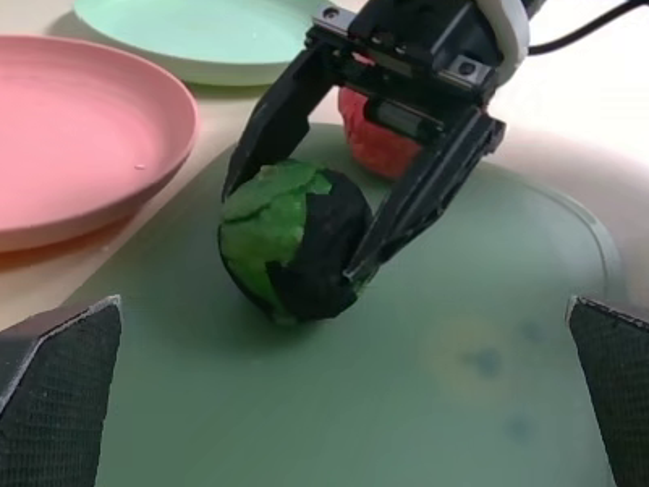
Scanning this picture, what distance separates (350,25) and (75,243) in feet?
0.477

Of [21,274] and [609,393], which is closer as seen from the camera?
[609,393]

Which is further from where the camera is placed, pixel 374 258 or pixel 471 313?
pixel 471 313

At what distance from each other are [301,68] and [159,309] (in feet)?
0.359

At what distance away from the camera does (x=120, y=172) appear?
307 mm

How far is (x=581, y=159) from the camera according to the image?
16.13 inches

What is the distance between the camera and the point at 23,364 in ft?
0.224

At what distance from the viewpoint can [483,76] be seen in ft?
0.728

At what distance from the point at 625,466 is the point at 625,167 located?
36.5 centimetres

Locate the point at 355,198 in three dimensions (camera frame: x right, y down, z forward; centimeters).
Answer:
(1.1, -1.6, 22.8)

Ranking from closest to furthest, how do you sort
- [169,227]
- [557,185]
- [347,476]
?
1. [347,476]
2. [169,227]
3. [557,185]

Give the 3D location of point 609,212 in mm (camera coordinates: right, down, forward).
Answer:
(158, -17, 361)

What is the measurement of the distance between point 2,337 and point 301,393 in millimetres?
158

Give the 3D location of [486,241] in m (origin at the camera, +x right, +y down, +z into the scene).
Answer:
(0.078, -0.001, 0.314)

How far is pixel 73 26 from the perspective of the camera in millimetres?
452

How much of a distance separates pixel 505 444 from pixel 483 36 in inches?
5.69

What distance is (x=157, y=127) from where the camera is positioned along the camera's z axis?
1.110 feet

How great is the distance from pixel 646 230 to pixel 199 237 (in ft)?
0.790

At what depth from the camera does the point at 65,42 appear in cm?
36.9

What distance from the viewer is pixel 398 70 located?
23.5cm

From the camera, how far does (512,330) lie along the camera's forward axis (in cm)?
26.7

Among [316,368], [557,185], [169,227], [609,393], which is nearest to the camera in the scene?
[609,393]

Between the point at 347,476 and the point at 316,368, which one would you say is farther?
the point at 316,368
